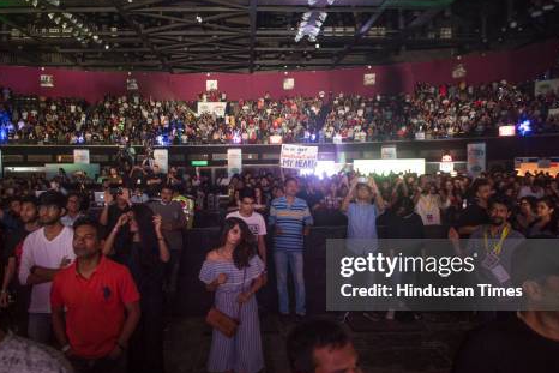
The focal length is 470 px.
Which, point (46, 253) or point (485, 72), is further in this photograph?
point (485, 72)

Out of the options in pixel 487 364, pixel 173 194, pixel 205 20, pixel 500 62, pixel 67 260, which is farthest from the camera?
pixel 500 62

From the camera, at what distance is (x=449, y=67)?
2771 cm

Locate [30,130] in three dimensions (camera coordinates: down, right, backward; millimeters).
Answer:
(-3020, -13350, -24744)

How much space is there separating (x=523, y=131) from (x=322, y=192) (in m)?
12.7

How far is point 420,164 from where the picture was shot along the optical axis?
2478cm

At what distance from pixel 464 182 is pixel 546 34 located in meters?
16.0

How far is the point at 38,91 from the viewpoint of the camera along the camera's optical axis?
92.5 ft

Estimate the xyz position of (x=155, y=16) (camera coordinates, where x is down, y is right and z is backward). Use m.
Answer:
(-7.48, -5.47, -20.58)

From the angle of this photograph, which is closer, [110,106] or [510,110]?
[510,110]

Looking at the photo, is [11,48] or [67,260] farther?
[11,48]

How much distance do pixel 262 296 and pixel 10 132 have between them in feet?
74.5

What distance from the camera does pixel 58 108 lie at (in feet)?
90.5

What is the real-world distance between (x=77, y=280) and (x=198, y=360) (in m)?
2.60

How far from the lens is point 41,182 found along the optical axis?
621 inches

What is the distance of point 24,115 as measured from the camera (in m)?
25.4

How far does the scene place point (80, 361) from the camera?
10.5 ft

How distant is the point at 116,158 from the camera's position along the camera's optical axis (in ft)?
75.9

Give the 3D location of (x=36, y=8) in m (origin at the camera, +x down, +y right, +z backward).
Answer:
(-7.39, -10.13, -19.30)

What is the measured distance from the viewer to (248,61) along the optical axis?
29.4 metres

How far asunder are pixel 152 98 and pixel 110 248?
2764cm

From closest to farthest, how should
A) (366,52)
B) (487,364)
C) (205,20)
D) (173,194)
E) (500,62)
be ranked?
1. (487,364)
2. (173,194)
3. (205,20)
4. (500,62)
5. (366,52)

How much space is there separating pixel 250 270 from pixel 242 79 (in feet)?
92.2
